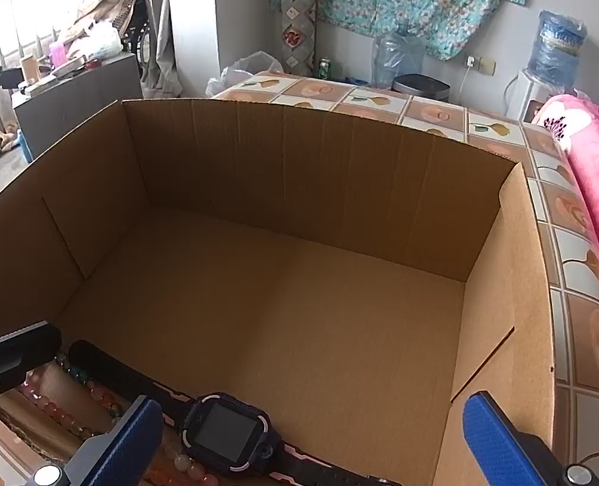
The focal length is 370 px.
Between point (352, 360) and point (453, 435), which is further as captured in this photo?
point (352, 360)

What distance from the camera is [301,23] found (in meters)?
1.755

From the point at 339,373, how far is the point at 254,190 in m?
0.162

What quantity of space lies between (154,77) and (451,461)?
2139 mm

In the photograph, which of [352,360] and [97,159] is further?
[97,159]

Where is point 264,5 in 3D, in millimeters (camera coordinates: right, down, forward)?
(-204, -1385, 1796)

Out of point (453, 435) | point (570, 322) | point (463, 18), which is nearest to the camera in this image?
point (453, 435)

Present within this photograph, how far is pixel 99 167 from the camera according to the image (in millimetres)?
280

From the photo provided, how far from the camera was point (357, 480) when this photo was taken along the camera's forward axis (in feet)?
0.561

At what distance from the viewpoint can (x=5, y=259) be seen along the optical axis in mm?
201

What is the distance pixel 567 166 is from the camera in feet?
1.538

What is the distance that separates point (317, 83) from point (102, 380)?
2.020ft

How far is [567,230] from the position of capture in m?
0.346

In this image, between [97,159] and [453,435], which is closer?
[453,435]

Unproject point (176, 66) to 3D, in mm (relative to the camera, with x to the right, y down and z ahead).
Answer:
(-658, -983, 1772)

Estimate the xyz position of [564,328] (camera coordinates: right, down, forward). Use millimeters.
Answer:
(227, 64, 249)

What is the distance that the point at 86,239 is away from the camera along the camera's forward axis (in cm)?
28.2

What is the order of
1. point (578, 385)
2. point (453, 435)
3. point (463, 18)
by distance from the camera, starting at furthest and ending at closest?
point (463, 18) → point (578, 385) → point (453, 435)

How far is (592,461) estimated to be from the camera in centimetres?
16.2

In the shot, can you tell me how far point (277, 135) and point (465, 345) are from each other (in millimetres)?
199

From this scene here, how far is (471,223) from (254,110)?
176mm

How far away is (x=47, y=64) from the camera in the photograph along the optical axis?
4.093 feet

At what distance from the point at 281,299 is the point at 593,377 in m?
0.265
